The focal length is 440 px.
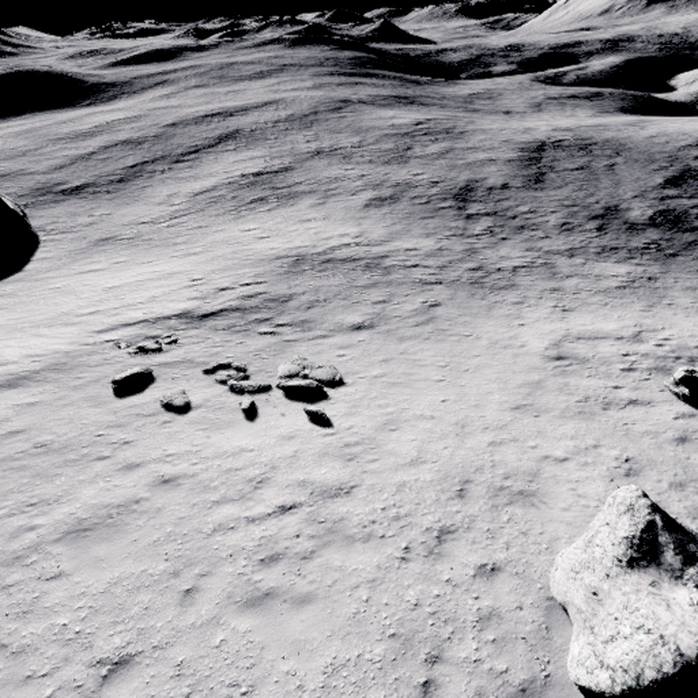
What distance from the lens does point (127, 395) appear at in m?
13.8

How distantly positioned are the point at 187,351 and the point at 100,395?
3.86 m

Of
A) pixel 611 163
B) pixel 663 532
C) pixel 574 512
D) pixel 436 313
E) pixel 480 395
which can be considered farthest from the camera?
pixel 611 163

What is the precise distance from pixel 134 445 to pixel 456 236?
87.4 ft

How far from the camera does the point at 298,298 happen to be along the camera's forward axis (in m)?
21.9

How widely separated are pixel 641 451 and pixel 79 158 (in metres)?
76.8

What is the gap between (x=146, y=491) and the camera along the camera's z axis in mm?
9641

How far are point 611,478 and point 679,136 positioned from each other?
57.4 m

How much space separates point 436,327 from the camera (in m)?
19.2

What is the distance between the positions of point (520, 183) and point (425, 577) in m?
41.5

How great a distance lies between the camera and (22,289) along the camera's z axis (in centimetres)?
2660

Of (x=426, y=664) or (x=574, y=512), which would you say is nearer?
(x=426, y=664)

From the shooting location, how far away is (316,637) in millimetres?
6763

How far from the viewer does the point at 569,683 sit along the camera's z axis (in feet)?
20.6

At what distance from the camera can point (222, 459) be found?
35.2 ft

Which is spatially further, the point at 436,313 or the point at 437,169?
the point at 437,169

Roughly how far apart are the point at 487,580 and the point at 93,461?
930 cm

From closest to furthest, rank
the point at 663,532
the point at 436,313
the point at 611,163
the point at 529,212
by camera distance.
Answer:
the point at 663,532, the point at 436,313, the point at 529,212, the point at 611,163

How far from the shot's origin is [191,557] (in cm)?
807

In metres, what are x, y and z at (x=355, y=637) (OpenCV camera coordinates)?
(0.10, 4.52, 6.77)

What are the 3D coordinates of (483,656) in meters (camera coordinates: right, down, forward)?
(2.03, 4.65, 6.56)

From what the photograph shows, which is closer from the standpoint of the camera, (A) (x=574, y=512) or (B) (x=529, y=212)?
(A) (x=574, y=512)

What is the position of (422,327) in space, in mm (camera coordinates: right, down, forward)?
(3215, -962, 19191)
